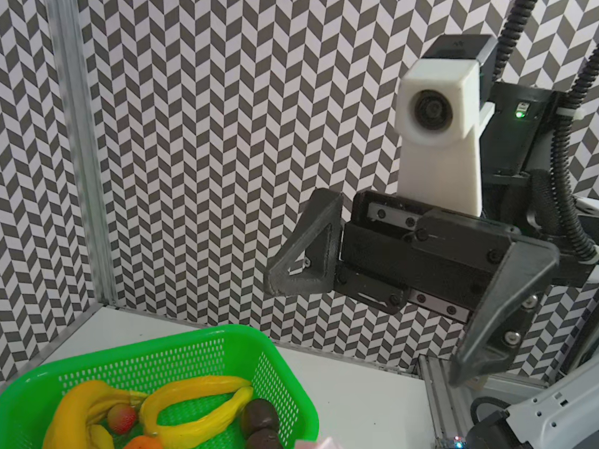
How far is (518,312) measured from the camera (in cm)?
17.9

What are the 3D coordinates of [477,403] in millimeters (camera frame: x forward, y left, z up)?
(648, -337, -317)

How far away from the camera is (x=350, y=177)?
65.9 centimetres

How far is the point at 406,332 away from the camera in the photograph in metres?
0.750

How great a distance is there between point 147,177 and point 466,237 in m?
0.638

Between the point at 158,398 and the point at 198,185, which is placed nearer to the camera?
the point at 158,398

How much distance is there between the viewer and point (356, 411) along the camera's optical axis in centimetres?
60.2

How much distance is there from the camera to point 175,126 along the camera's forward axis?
2.185ft

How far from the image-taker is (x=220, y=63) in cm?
62.3

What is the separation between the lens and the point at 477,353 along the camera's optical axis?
15.0 cm

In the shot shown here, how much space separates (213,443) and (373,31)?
0.622m

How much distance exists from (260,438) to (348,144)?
461mm

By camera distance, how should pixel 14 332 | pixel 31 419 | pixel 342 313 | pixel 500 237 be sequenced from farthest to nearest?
pixel 342 313, pixel 14 332, pixel 31 419, pixel 500 237

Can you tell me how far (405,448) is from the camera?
0.549 metres

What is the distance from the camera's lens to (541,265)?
0.172 meters

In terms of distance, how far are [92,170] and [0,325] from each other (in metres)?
0.300

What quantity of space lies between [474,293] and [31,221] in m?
0.678

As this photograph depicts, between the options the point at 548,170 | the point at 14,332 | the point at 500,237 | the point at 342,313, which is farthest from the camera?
the point at 342,313

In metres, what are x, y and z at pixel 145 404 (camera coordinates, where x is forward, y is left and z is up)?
(0.493, 0.227, -0.250)

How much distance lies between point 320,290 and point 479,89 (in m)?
0.135

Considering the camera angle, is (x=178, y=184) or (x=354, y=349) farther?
(x=354, y=349)

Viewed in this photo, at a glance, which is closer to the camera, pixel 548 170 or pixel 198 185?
pixel 548 170

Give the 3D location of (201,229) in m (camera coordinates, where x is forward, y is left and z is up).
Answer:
(0.730, 0.197, -0.016)
